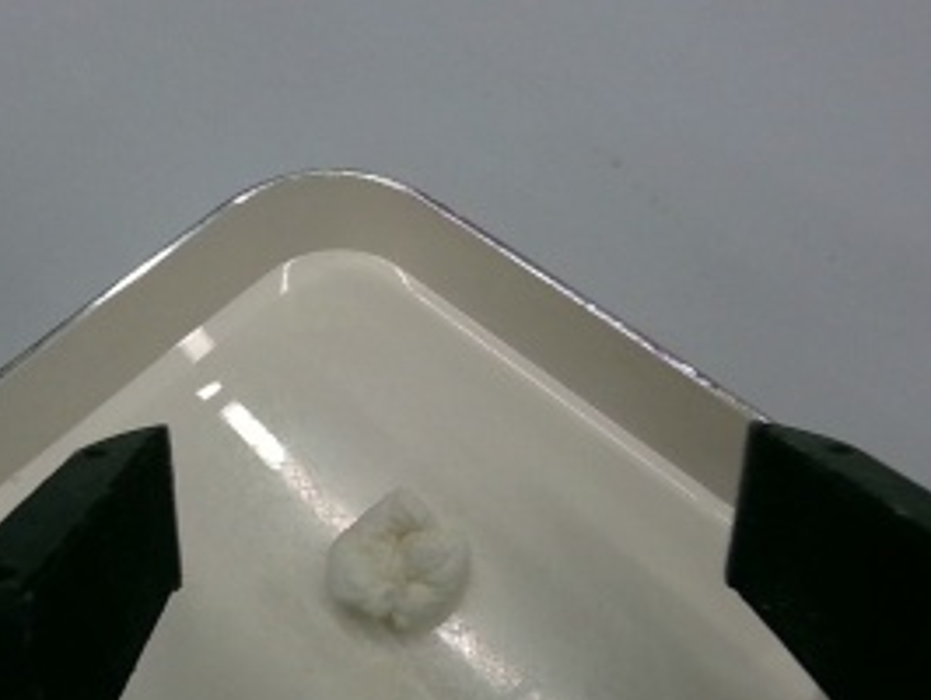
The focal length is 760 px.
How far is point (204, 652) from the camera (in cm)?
13.3
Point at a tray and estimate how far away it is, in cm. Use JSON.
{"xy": [358, 358], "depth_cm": 16.0}
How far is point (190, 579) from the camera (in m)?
0.139
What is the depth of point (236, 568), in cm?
14.0
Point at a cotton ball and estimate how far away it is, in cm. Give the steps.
Location: (397, 558)
Edge pixels: (358, 611), (442, 526)
Apparent span = sqrt((442 - 358)^2 + (611 - 526)^2) = 120 px
Actual span: about 2.0 cm
Depth = focal length * actual span / apparent span = 760 * 2.0 / 120 = 12.7 cm
